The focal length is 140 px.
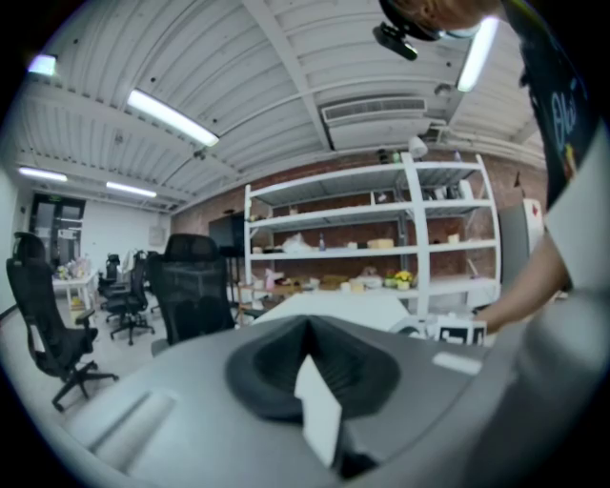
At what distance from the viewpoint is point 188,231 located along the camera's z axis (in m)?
3.44

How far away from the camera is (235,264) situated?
7.561 ft

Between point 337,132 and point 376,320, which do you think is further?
point 337,132

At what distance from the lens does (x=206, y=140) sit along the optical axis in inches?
55.02

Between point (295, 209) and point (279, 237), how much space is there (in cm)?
71.4

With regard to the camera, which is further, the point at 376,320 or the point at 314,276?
the point at 314,276

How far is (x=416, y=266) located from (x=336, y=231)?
1.23 meters

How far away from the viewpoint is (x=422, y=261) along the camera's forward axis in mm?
1123

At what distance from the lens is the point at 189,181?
9.257ft

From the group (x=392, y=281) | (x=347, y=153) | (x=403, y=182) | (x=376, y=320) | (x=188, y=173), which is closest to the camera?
(x=376, y=320)

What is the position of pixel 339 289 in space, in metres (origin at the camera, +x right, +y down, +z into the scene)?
(0.374, 0.503, 1.514)

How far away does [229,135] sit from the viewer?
1.80 metres

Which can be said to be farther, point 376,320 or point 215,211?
point 215,211

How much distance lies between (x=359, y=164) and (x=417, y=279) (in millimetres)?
1817

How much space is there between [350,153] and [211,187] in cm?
343.1

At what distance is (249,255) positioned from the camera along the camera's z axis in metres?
1.80

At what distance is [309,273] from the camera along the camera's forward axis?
2.15 meters

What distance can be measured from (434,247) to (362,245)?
27.67 inches

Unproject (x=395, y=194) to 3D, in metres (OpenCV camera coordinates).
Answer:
(1.252, -0.684, 1.767)

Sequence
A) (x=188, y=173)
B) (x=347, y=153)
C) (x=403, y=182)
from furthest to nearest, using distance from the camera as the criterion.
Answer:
1. (x=188, y=173)
2. (x=347, y=153)
3. (x=403, y=182)

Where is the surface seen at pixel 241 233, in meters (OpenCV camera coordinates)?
(-1.013, -0.167, 2.158)

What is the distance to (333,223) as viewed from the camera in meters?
2.04

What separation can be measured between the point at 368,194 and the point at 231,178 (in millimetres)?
2831
